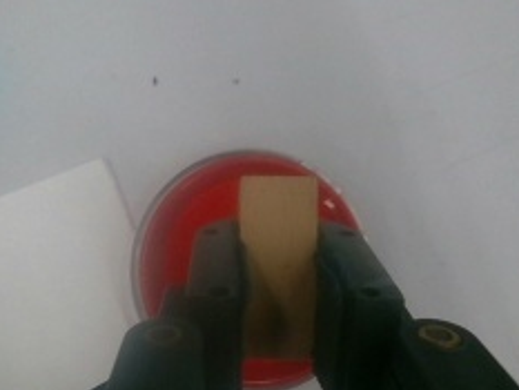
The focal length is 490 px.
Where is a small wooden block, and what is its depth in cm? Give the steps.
Location: (277, 197)
Edge pixels: (278, 177), (278, 357)
Size in the image = 357 - 177 = 180 px
Physical size: about 3.5 cm
Depth = focal length * physical size / size in the image = 490 * 3.5 / 180 = 9.5 cm
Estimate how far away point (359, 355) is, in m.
0.076
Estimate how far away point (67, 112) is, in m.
0.167
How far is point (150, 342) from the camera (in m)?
0.070
